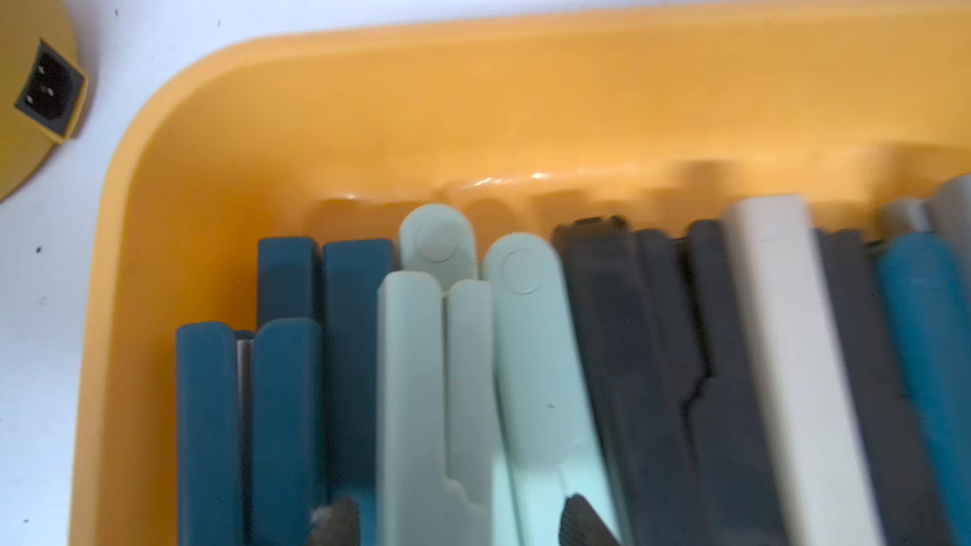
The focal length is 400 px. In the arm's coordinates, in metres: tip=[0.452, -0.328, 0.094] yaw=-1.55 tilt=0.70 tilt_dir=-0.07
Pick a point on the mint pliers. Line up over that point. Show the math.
Mint pliers: pixel (431, 433)
Where the gripper would land: (452, 491)
Error right in the image ≈ -0.006 m
Error up in the image ≈ 0.015 m
Image right, in the arm's axes = (cos(yaw), sin(yaw)) = (cos(-1.55), sin(-1.55)) = (0.021, -1.000)
Image up, in the arm's axes = (-sin(yaw), cos(yaw)) = (1.000, 0.021)
Move = error right * image right + error up * image up = -0.006 * (0.021, -1.000) + 0.015 * (1.000, 0.021) = (0.015, 0.006) m
New position = tip + move = (0.452, -0.328) + (0.015, 0.006) = (0.467, -0.322) m
Distance to move = sqrt(0.015^2 + 0.006^2) = 0.016 m
Lined up to begin with (within 0.02 m)? 0.016 < 0.02, so yes
